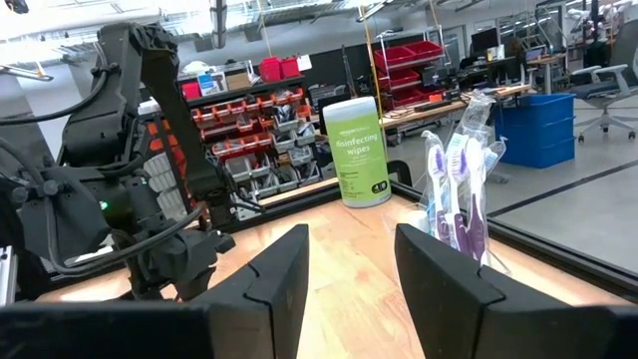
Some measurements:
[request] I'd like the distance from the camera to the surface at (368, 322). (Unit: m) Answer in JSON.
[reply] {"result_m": 0.348}
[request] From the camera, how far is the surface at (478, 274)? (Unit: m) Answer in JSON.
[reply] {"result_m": 0.069}
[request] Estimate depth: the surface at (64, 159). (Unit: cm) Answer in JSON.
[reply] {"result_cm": 32.4}
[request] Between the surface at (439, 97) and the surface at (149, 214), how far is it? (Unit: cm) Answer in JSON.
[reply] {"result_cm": 287.6}
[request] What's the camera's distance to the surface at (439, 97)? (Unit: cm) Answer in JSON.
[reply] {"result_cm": 282.4}
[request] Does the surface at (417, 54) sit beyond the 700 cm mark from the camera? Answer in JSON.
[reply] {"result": false}
